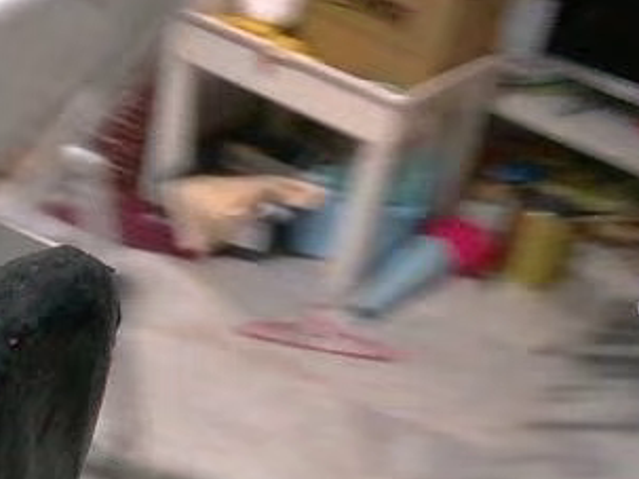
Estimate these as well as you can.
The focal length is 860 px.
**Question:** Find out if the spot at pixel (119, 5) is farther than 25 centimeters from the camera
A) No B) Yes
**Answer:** B

